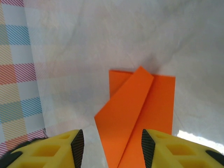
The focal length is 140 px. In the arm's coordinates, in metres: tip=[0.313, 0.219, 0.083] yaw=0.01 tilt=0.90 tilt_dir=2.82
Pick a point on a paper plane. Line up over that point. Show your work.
Paper plane: at (139, 112)
Going straight down, the gripper lands at: (168, 109)
Error right in the picture ≈ -0.033 m
Error up in the picture ≈ -0.014 m
Picture right, in the arm's axes = (cos(yaw), sin(yaw)) = (cos(0.01), sin(0.01)) = (1.000, 0.010)
Picture up, in the arm's axes = (-sin(yaw), cos(yaw)) = (-0.010, 1.000)
Move = error right · picture right + error up · picture up = -0.033 · (1.000, 0.010) + (-0.014) · (-0.010, 1.000) = (-0.033, -0.014) m
Target = tip + move = (0.313, 0.219) + (-0.033, -0.014) = (0.280, 0.205) m
Length of the move = √((-0.033)² + (-0.014)²) = 0.036 m
Already lined up (within 0.02 m)? 0.036 ≥ 0.02, so no
